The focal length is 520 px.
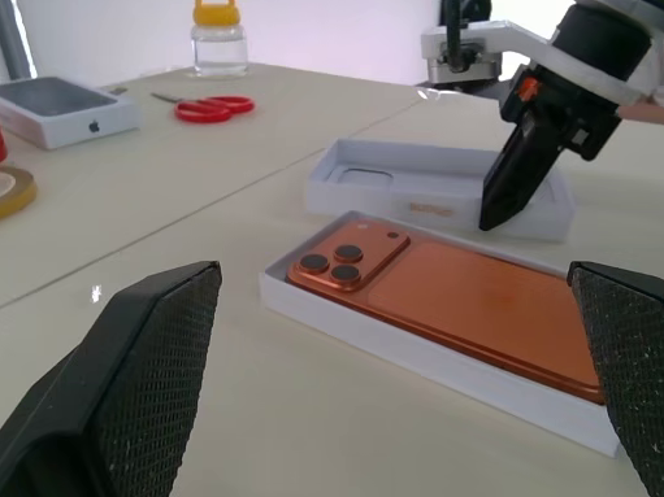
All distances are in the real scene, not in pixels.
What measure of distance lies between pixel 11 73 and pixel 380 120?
63.2 cm

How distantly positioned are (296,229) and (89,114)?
11.01 inches

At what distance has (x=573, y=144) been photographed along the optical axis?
271mm

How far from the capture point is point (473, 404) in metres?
0.207

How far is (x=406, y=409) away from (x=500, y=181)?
15.3 centimetres

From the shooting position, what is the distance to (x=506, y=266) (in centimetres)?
26.1

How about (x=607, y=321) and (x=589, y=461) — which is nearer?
(x=607, y=321)

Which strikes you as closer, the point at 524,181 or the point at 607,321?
the point at 607,321

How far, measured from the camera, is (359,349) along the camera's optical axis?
238 mm

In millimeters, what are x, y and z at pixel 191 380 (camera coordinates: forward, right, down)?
(87, -23, 22)

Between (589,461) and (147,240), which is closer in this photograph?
(589,461)

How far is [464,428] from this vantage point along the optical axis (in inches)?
7.71

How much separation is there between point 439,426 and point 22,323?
0.205m

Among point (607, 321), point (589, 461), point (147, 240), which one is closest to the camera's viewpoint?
point (607, 321)

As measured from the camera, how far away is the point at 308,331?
25.0 centimetres

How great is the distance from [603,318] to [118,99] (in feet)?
1.763

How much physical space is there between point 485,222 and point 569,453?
0.157 m

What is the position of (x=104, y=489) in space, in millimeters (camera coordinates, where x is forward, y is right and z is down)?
(61, -27, 29)

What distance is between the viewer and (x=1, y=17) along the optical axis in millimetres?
770

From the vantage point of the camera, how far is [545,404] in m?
0.191

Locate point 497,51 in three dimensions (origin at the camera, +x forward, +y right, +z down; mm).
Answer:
(253, 83, -100)

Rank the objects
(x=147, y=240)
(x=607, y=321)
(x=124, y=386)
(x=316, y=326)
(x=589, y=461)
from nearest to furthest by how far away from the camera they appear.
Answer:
(x=124, y=386), (x=607, y=321), (x=589, y=461), (x=316, y=326), (x=147, y=240)

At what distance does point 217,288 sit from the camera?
0.102 m
